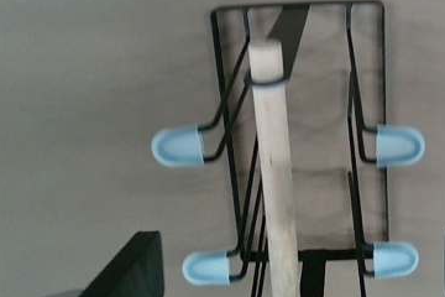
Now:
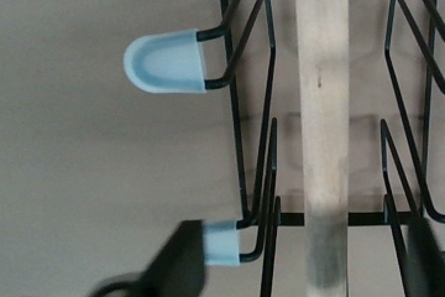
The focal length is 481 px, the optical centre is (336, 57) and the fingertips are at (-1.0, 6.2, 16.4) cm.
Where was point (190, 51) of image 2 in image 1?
[194, 138]
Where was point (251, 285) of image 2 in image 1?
out of view
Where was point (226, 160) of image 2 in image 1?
[226, 207]
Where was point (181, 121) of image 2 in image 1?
[189, 178]
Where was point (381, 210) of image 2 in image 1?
[353, 247]
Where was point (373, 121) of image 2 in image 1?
[343, 173]
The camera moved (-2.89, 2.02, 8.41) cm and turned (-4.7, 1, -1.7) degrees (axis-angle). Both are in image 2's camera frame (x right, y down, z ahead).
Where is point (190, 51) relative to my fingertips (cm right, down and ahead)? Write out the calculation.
In image 1: (194, 138)
Lens distortion: small
Without the rotation = (194, 138) rotated by (4.7, -1, 1.7) degrees = (185, 94)
Disparity in y = 94 - 51 = 43 px
Pixels from centre = 94 - 57 = 37 px
Depth = (focal length * move down - pixels from centre * move ahead) / disparity = (481 * 2.02 - 37 * 8.41) / 43 = (971.62 - 311.17) / 43 = 660.45 / 43 = 15.4 cm
Right of the camera = (x - centre x) * depth / focal length = (190 - 336) * 15.4 / 481 = -4.7 cm
Down from the camera = (y - centre y) * depth / focal length = (51 - 57) * 15.4 / 481 = -0.2 cm
Offset = (right, down, depth) - fingertips = (-4.7, -0.2, 15.4) - (-1.0, 6.2, 16.4) = (-3.7, -6.4, -1.0) cm
Between the fingers? no
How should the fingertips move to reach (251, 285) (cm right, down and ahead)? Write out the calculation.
In image 1: out of view, so can't triangulate
Depth by eye ≈ 38.7 cm
Right of the camera ≈ -6.9 cm
Down from the camera ≈ 18.5 cm
Offset = (right, down, depth) - fingertips = (-6.9, 18.5, 38.7) - (-1.0, 6.2, 16.4) = (-5.9, 12.3, 22.3) cm
Between the fingers? no
